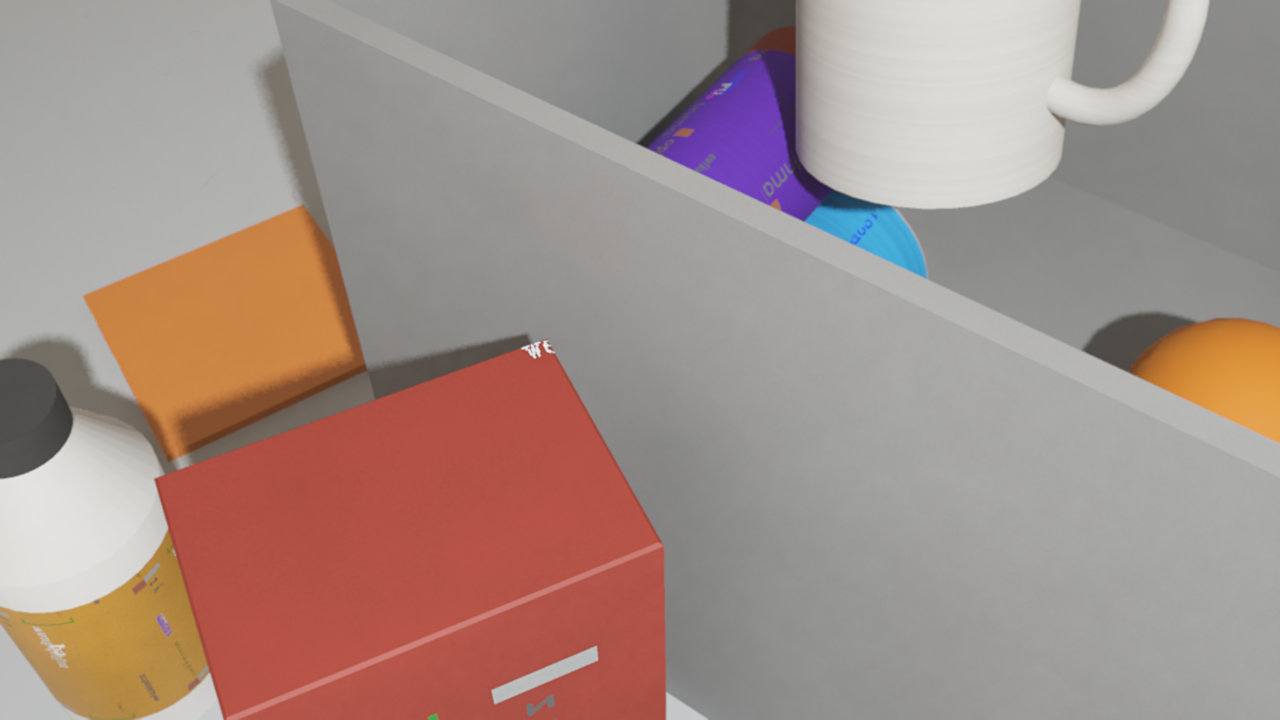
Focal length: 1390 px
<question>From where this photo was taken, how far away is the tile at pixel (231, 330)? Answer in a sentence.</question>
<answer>The distance from the camera to the tile at pixel (231, 330) comes out to 549 mm.</answer>
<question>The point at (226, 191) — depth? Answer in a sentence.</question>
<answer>The camera is separated from the point at (226, 191) by 608 mm.</answer>
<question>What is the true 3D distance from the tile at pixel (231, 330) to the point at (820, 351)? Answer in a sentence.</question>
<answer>The distance from the tile at pixel (231, 330) to the point at (820, 351) is 331 mm.</answer>
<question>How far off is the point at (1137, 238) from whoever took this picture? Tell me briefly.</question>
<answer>The point at (1137, 238) is at a depth of 573 mm.</answer>
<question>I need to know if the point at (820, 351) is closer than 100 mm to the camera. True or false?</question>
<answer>false</answer>
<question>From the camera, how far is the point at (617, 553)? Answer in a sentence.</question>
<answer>In camera coordinates, the point at (617, 553) has a depth of 278 mm.</answer>
